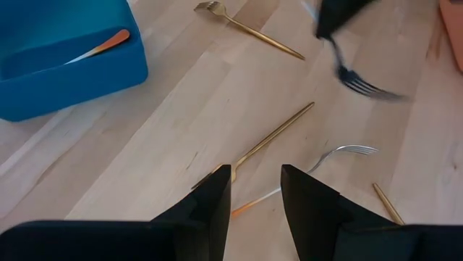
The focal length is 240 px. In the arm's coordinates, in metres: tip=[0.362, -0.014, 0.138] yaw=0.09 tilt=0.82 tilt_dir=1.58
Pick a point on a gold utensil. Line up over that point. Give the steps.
Gold utensil: pixel (271, 138)
Going straight down, the gripper lands at: (231, 215)
Offset right in the picture ≈ 0.047 m
Offset up in the picture ≈ 0.086 m
Picture right, in the arm's axes = (cos(yaw), sin(yaw)) = (cos(0.09), sin(0.09)) = (0.996, 0.090)
Picture up, in the arm's axes = (-sin(yaw), cos(yaw)) = (-0.090, 0.996)
Move = offset right * picture right + offset up * picture up = 0.047 * (0.996, 0.090) + 0.086 * (-0.090, 0.996) = (0.039, 0.090) m
New position = tip + move = (0.362, -0.014) + (0.039, 0.090) = (0.401, 0.076) m
Distance to move = sqrt(0.039^2 + 0.090^2) = 0.098 m
Lined up before the move (within 0.02 m)? 0.098 >= 0.02, so no
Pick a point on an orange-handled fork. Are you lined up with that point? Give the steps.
Orange-handled fork: pixel (318, 163)
Going straight down, the gripper lands at: (231, 215)
Offset right in the picture ≈ 0.100 m
Offset up in the picture ≈ 0.057 m
Picture right, in the arm's axes = (cos(yaw), sin(yaw)) = (cos(0.09), sin(0.09)) = (0.996, 0.090)
Picture up, in the arm's axes = (-sin(yaw), cos(yaw)) = (-0.090, 0.996)
Move = offset right * picture right + offset up * picture up = 0.100 * (0.996, 0.090) + 0.057 * (-0.090, 0.996) = (0.094, 0.066) m
New position = tip + move = (0.362, -0.014) + (0.094, 0.066) = (0.456, 0.052) m
Distance to move = sqrt(0.094^2 + 0.066^2) = 0.115 m
Lined up (within 0.02 m)? 0.115 >= 0.02, so no
